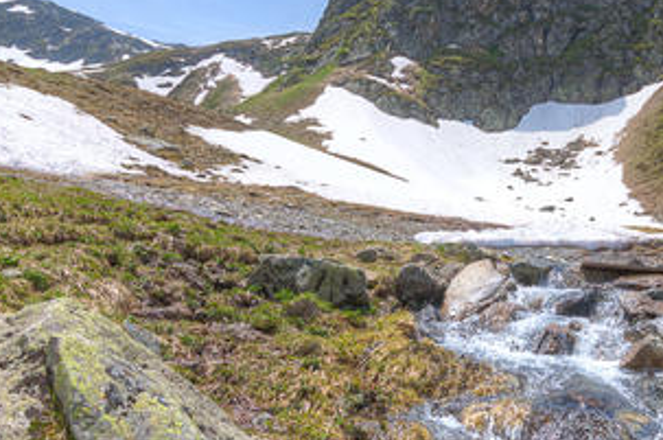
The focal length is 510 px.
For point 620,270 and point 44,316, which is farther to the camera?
point 620,270

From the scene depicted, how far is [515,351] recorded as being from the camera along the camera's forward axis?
14.7m

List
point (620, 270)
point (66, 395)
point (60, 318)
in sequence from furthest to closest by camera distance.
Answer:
point (620, 270), point (60, 318), point (66, 395)

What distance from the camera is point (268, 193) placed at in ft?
145

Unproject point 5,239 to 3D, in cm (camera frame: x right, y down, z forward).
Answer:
(-870, 68, 1575)

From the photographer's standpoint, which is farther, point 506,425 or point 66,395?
point 506,425

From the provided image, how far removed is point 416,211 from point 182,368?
133 feet

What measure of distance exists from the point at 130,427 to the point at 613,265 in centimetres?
2337

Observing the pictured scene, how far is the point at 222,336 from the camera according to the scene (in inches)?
514

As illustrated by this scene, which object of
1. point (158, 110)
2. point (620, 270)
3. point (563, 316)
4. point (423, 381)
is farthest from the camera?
point (158, 110)

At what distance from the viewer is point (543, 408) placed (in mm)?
10492

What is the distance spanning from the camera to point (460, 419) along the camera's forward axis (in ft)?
34.3

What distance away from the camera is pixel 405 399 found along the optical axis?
1112 cm

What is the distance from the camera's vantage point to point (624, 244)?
34.6 metres

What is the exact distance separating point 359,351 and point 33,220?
11.3 metres

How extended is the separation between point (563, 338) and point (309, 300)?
7.78 meters

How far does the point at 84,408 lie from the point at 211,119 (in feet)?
224

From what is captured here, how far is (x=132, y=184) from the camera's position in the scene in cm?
3605

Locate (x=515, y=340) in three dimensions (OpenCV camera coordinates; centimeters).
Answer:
(595, 388, 1534)

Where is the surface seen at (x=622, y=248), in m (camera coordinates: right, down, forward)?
(20.90, 2.09, 33.61)

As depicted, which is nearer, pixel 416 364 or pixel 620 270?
pixel 416 364

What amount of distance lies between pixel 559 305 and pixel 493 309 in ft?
9.19

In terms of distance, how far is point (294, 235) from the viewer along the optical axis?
28.0 m
